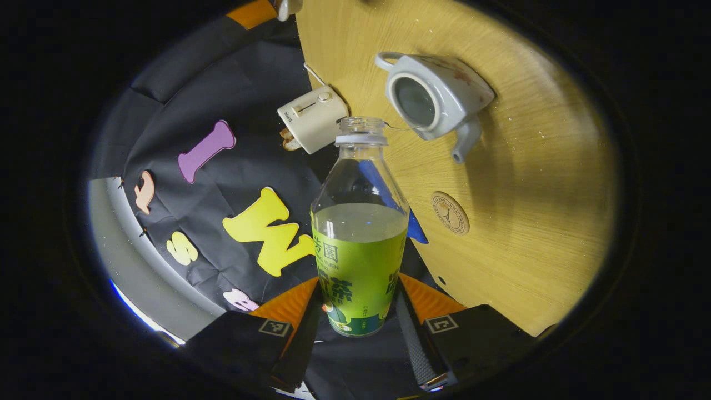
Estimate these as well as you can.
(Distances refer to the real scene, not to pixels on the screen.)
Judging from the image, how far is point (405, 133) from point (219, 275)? 0.982 m
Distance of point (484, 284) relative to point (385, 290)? 0.367 m
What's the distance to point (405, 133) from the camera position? 0.280 m
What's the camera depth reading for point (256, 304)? 0.653 m
